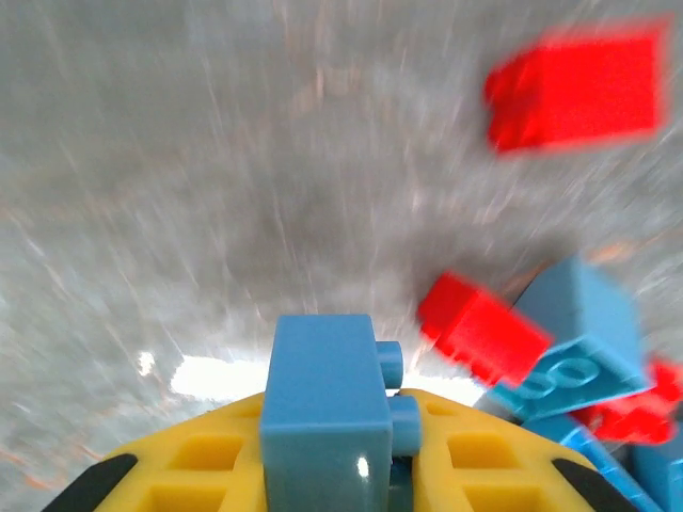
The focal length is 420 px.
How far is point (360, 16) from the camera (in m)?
0.143
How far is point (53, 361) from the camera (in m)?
0.149
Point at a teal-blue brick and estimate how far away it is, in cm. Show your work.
Pixel: (320, 406)
Endpoints: (261, 413), (418, 413)
Size in the image = 418 - 261 = 157 px
True size: about 2.6 cm
Distance from the camera = focal length * true size / size in the image = 420 * 2.6 / 157 = 7.0 cm
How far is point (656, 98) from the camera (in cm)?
12.6
